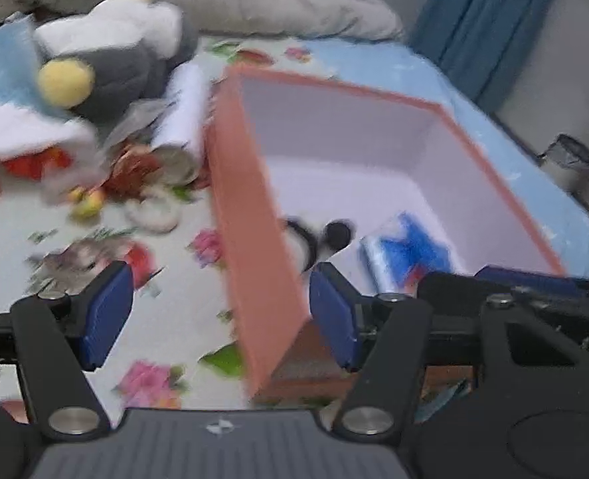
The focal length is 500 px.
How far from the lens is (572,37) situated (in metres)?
2.038

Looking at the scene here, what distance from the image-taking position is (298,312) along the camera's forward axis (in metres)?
0.318

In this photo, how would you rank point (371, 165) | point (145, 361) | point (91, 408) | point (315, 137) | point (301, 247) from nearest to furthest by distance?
point (91, 408) → point (145, 361) → point (301, 247) → point (315, 137) → point (371, 165)

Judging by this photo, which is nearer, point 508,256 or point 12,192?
point 12,192

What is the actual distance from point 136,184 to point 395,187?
35.4 cm

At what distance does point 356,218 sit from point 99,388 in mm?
361

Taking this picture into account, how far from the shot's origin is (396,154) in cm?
68.3

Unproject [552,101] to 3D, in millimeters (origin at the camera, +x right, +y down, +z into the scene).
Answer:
(1337, -635, 2219)

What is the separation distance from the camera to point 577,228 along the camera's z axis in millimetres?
817

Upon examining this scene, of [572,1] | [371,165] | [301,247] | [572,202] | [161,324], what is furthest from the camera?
[572,1]

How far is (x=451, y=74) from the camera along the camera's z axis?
2.405 meters

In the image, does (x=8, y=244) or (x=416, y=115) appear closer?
(x=8, y=244)

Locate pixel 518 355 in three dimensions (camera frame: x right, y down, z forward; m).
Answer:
(0.044, 0.024, 0.089)

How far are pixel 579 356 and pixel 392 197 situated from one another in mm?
588

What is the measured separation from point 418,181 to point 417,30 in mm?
2165

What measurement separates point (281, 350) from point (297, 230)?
0.148 m

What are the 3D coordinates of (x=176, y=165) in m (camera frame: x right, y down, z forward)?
(-0.125, -0.078, 0.518)

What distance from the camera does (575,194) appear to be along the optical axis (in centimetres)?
214.4

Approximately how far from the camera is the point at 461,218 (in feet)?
1.969

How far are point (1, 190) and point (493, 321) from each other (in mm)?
472

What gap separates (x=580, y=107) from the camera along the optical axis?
2104 millimetres

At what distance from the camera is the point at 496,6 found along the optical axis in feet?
6.946

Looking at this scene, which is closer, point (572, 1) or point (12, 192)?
point (12, 192)
